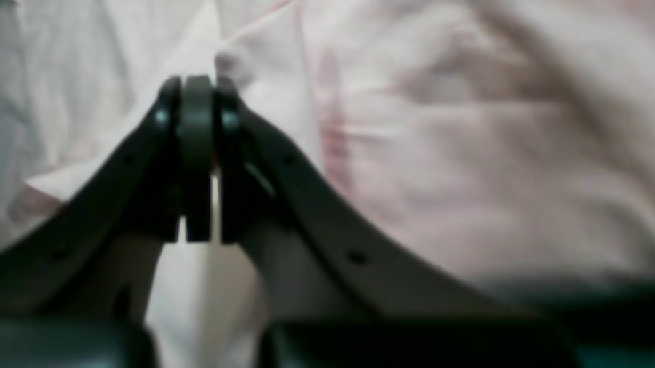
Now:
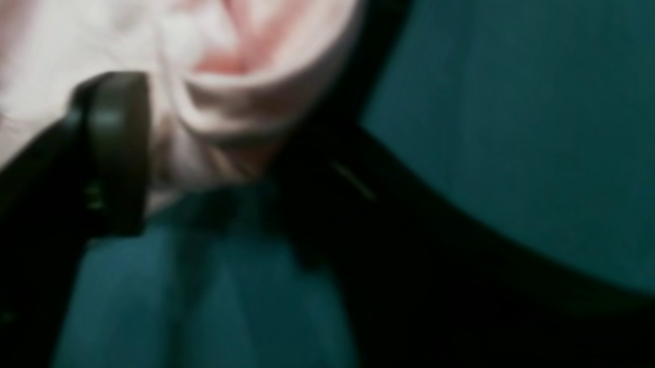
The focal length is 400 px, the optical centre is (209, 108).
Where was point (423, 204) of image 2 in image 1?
on the gripper
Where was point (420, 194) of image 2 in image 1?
on the gripper
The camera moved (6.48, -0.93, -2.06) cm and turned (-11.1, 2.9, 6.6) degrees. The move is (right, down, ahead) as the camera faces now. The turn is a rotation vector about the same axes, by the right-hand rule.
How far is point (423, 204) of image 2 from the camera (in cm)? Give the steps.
In image 1: it moves with the camera, so can't triangulate
Depth ~ 6.3 cm
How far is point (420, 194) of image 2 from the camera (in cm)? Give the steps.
In image 1: it moves with the camera, so can't triangulate
Depth ~ 6.5 cm
